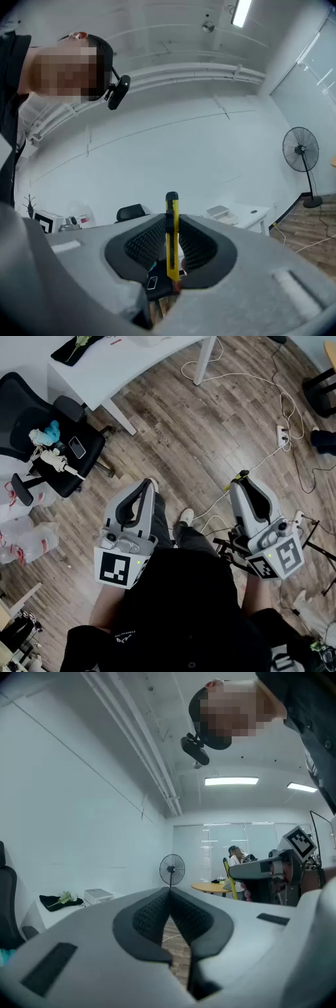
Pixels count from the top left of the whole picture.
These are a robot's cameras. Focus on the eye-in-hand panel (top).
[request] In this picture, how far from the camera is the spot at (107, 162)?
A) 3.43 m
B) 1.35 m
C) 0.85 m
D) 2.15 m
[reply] B)
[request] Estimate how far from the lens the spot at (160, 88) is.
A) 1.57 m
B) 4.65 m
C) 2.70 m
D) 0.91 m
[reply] A)
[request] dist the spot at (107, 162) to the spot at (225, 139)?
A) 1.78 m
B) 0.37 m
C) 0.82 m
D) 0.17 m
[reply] A)
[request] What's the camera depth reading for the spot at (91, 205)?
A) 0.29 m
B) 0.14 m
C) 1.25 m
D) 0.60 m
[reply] C)
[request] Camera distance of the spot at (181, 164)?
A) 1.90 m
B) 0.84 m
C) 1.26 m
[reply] C)
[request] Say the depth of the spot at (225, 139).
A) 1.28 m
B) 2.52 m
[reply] A)
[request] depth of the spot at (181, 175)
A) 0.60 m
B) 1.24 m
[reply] B)
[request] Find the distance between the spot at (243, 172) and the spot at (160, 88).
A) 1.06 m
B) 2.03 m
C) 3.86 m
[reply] B)
